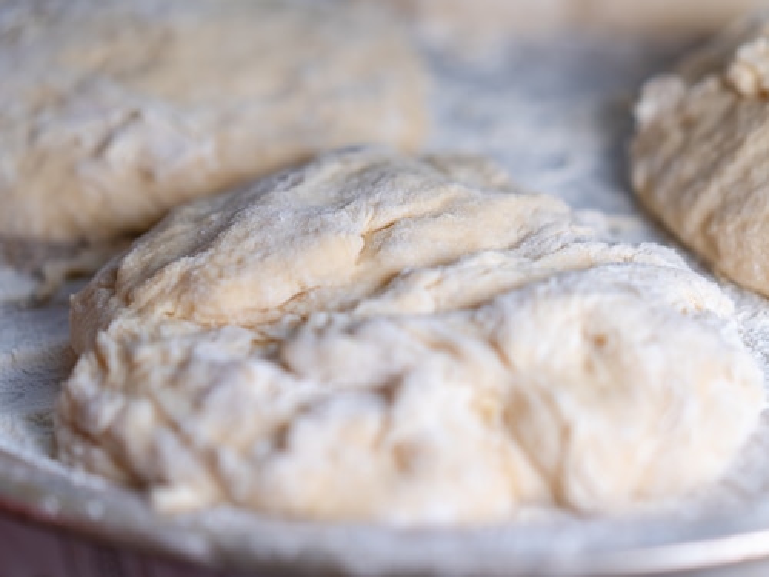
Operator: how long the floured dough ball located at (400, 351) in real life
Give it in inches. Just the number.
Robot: 4.7
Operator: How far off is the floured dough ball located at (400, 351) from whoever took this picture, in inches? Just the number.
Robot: 10.5
